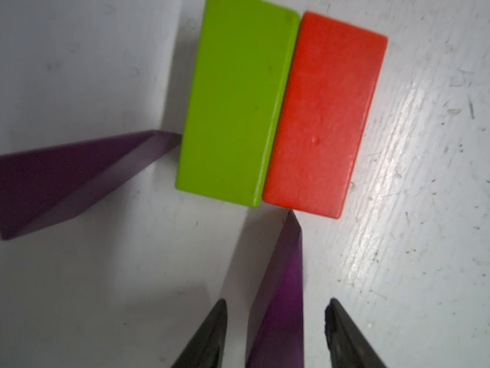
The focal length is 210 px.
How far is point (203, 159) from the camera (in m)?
0.071
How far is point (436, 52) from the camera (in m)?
0.099
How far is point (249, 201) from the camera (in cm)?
7.4
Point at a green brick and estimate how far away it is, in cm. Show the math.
Pixel: (249, 30)
Edge pixels: (192, 89), (280, 108)
Apparent size = sqrt((280 - 192)^2 + (108 - 89)^2) = 90 px
True size: about 2.9 cm
Depth = focal length * true size / apparent size = 210 * 2.9 / 90 = 6.8 cm
